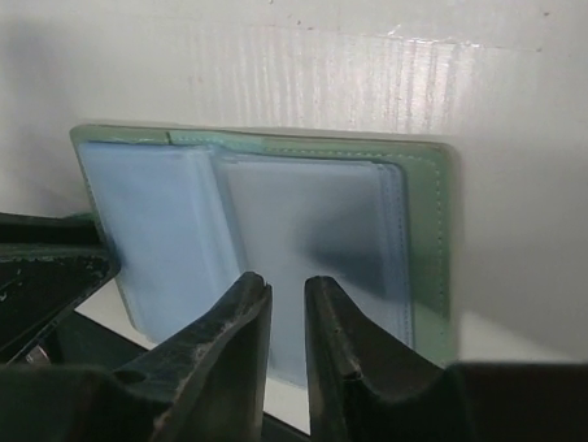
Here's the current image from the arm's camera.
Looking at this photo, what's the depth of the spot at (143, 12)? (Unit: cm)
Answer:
16.9cm.
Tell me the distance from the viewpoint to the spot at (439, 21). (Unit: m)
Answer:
0.119m.
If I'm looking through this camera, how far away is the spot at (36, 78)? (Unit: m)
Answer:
0.218m.
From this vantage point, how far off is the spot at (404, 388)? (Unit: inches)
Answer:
2.6in.
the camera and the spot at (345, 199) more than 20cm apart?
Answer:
No.
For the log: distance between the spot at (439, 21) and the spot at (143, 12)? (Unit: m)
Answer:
0.100m.
